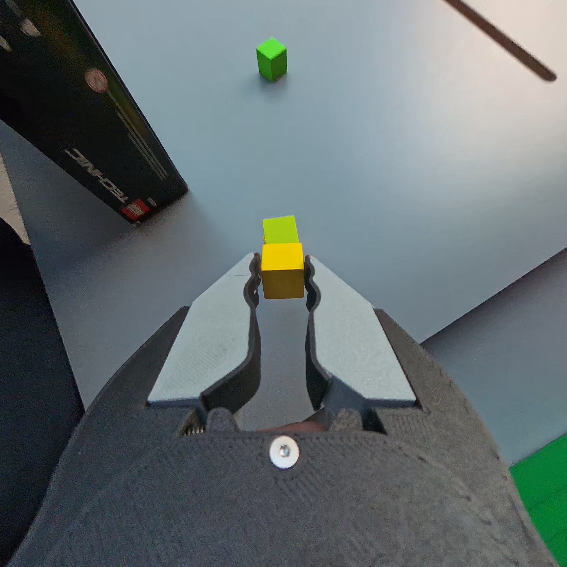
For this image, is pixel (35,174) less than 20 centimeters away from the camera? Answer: No
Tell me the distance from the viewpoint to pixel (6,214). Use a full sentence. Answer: Pixel (6,214) appears at a camera distance of 115.1 centimeters.
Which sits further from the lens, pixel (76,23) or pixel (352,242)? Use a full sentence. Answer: Of pixel (352,242) and pixel (76,23), the one farther from the camera is pixel (352,242).
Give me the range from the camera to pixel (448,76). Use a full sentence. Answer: The picture puts pixel (448,76) at a depth of 29.2 centimeters.
